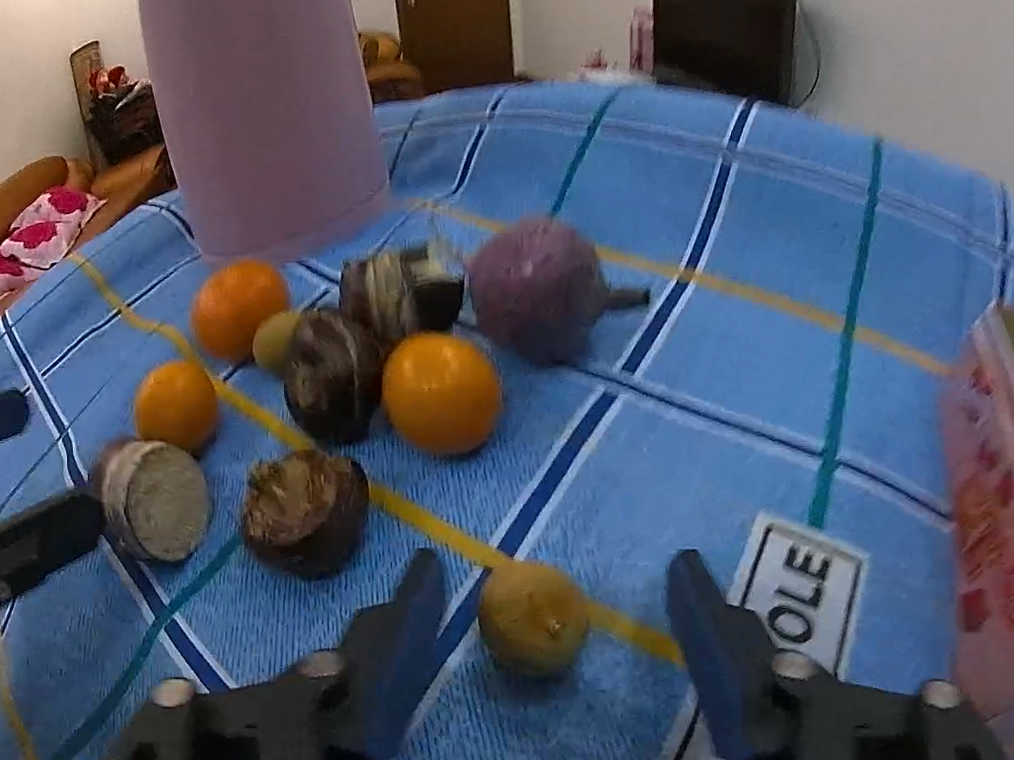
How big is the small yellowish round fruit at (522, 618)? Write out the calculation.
Physical span ≈ 2.5 cm
Opposite edges: (478, 616), (589, 623)
Span in pixels = √((589 − 478)² + (623 − 616)²) = 111 px
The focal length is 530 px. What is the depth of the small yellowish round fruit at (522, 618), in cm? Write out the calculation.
Depth = focal length × physical span / span in pixels = 530 × 2.5 / 111 = 11.9 cm
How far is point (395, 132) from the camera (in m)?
0.342
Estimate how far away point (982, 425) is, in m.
0.130
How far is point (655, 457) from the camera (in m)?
0.161
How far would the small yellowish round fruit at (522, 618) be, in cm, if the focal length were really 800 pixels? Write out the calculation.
Depth = focal length × physical span / span in pixels = 800 × 2.5 / 111 = 18.0 cm
